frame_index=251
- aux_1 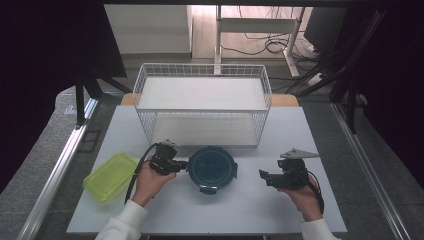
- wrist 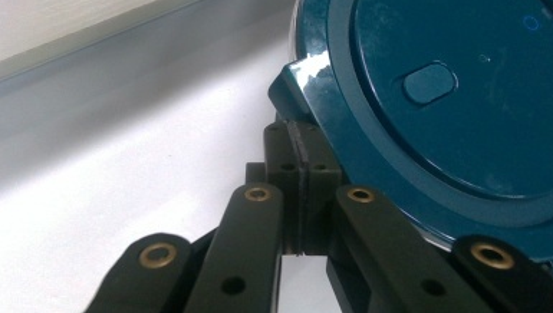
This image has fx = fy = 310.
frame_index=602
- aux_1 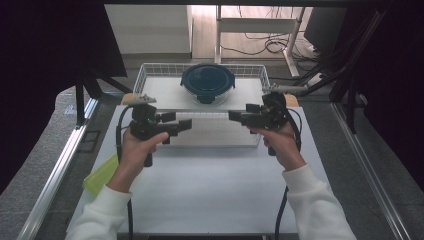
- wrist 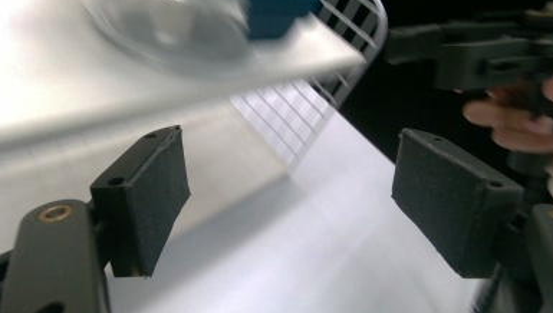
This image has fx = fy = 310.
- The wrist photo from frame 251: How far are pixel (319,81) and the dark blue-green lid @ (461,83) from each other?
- Roughly 5.1 centimeters.
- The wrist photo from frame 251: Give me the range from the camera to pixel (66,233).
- Roughly 12.9 centimeters.
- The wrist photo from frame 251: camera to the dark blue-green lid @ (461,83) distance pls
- Roughly 10.8 centimeters.
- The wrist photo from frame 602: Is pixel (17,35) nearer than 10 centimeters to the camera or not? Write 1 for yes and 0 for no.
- 0
